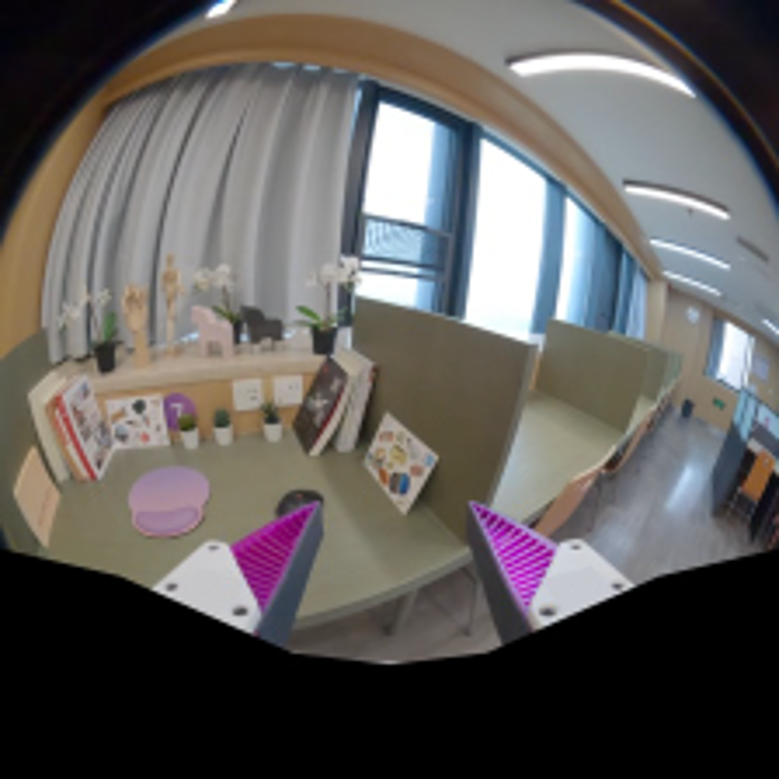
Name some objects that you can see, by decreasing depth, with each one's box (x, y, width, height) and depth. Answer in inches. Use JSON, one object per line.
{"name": "small potted plant", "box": [261, 400, 21, 42], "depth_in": 32.4}
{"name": "book", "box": [334, 351, 42, 101], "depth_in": 31.8}
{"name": "book", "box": [292, 355, 56, 101], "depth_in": 31.3}
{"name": "white orchid plant", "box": [191, 264, 49, 59], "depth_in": 31.3}
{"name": "white orchid plant", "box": [296, 257, 66, 73], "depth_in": 30.8}
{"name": "white horse figurine", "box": [191, 306, 42, 52], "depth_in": 30.2}
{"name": "small potted plant", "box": [212, 407, 21, 38], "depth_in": 29.8}
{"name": "wooden mannequin figure", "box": [160, 254, 24, 101], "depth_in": 28.3}
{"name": "small potted plant", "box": [177, 414, 21, 35], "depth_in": 27.2}
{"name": "book", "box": [365, 414, 73, 101], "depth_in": 26.5}
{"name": "black computer mouse", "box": [275, 490, 48, 25], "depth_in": 22.3}
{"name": "purple mouse pad", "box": [129, 466, 80, 70], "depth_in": 20.2}

